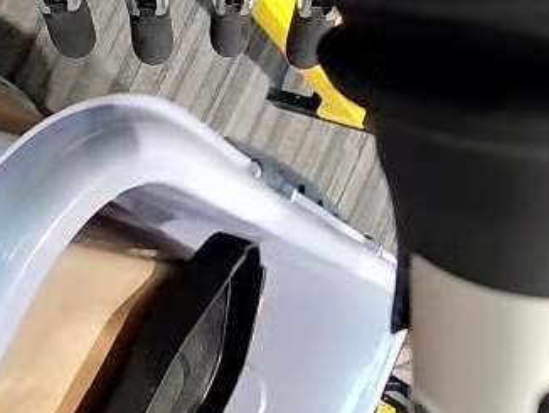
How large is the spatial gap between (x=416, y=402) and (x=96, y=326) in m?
0.212

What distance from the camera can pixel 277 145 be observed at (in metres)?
1.161

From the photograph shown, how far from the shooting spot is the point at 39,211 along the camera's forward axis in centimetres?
13.4

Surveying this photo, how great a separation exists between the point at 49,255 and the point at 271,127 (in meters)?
0.999

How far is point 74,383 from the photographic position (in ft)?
0.889

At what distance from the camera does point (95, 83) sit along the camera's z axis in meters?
0.722

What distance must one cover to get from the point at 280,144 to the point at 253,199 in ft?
3.169

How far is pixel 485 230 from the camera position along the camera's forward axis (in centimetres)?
6.6

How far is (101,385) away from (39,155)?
7.58 inches

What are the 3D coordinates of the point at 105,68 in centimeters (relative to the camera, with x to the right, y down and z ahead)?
(-24.6, -20.2, 72.8)

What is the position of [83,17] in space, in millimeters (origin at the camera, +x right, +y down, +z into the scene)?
(-53, -53, 138)

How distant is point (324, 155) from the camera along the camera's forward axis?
1.346 metres

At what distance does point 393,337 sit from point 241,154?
12.53 inches

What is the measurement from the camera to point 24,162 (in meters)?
0.135

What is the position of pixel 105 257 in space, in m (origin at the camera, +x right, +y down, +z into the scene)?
(-0.084, 0.026, 0.254)

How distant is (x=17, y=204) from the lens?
5.22 inches

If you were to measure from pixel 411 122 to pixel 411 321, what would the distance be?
3.6cm

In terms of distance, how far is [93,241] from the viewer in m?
0.245
